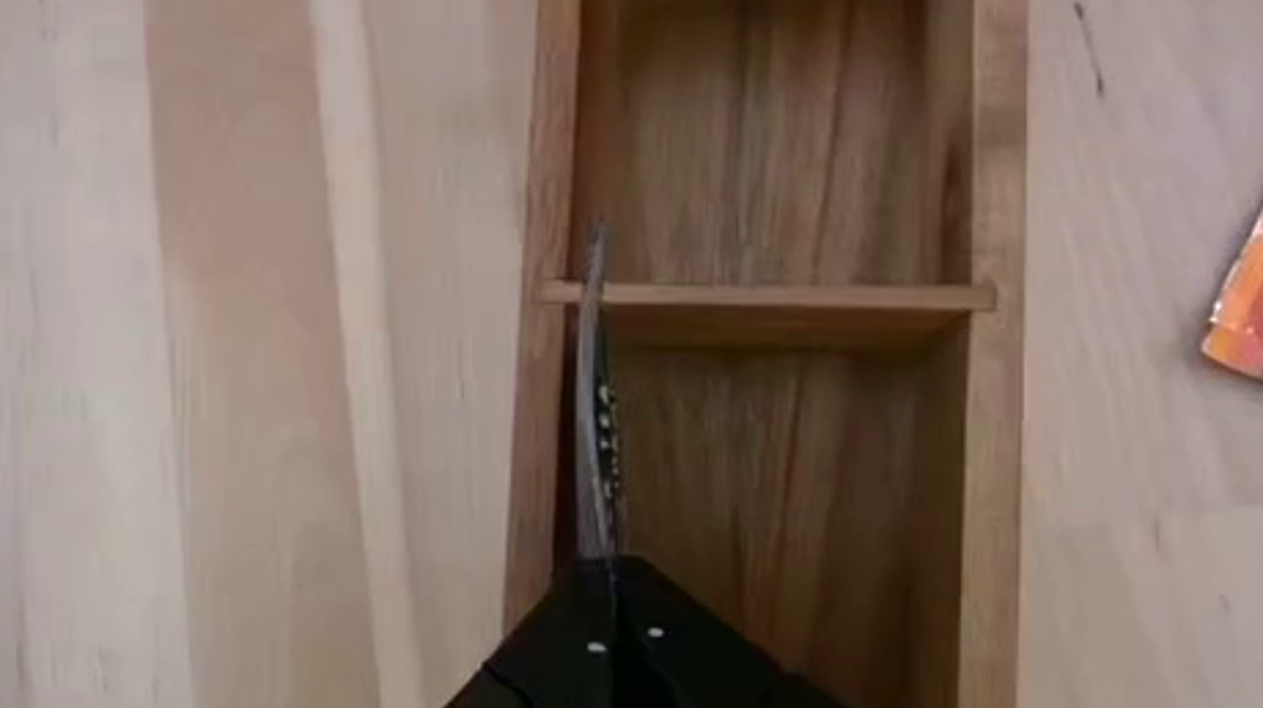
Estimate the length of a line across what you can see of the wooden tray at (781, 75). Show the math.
Real span ~ 7.7 cm
Opposite edges: (524, 348), (1021, 357)
Apparent span = sqrt((1021 - 524)**2 + (357 - 348)**2) = 497 px
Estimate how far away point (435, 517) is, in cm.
20.2
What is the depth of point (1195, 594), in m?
0.166
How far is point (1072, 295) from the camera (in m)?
0.176
